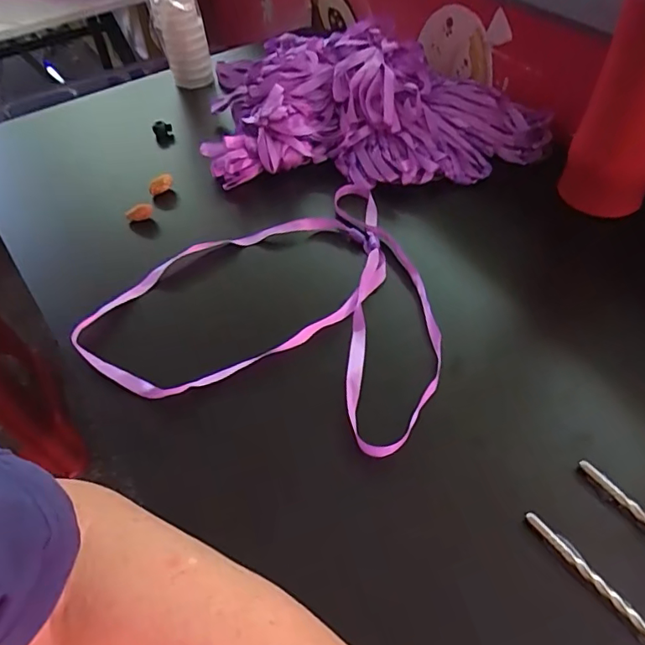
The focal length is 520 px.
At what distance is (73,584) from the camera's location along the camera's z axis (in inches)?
8.70

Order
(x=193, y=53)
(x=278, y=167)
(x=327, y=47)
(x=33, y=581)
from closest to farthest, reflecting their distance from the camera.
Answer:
1. (x=33, y=581)
2. (x=278, y=167)
3. (x=327, y=47)
4. (x=193, y=53)

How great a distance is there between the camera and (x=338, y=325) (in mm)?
395

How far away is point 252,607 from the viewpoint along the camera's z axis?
22.2 cm

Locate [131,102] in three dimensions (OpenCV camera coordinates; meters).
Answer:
(-0.260, -0.299, 0.721)

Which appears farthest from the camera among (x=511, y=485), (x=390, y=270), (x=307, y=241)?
(x=307, y=241)

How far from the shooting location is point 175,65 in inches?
26.49

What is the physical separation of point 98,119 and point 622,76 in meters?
0.619

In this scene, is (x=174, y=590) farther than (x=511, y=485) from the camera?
No

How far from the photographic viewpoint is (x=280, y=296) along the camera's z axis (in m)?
0.477

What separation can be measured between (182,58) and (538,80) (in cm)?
42.3

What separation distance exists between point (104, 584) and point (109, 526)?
0.091 ft

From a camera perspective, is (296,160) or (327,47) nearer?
(296,160)

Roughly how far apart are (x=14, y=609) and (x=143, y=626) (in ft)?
0.158

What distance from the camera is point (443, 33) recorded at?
63.6 cm

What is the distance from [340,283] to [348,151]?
0.145 m

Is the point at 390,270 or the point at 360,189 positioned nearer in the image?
the point at 390,270

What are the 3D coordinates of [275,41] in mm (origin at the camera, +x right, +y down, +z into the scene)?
(-53, -319, 600)

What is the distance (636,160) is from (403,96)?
0.223 metres

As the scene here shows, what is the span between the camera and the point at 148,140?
765mm

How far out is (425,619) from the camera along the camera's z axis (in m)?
0.306

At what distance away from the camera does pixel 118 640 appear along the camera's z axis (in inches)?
8.43

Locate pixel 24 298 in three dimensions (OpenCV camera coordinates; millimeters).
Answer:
(-934, -77, 1662)
